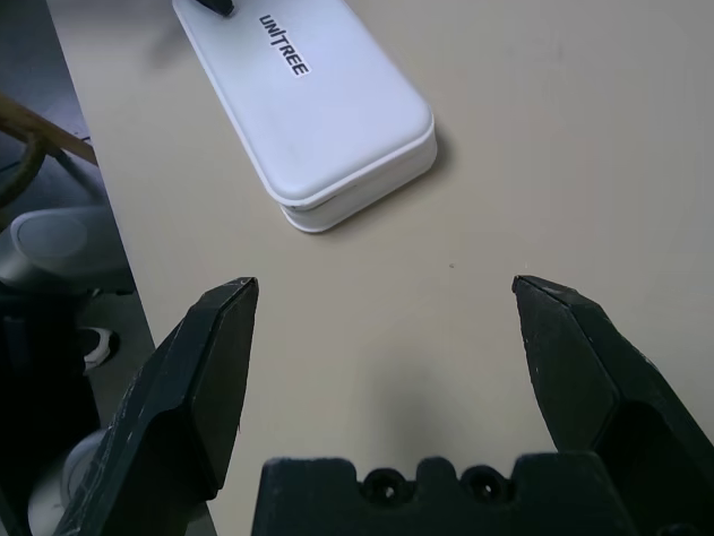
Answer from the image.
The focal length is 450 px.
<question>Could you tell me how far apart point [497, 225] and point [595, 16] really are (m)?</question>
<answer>0.134 m</answer>
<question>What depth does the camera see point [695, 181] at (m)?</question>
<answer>0.193 m</answer>
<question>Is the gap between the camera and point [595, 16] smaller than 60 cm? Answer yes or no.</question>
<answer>yes</answer>
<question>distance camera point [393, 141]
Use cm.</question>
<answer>21.0 cm</answer>
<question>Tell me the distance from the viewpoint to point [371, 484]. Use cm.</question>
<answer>6.2 cm</answer>
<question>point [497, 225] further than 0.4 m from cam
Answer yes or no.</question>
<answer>no</answer>
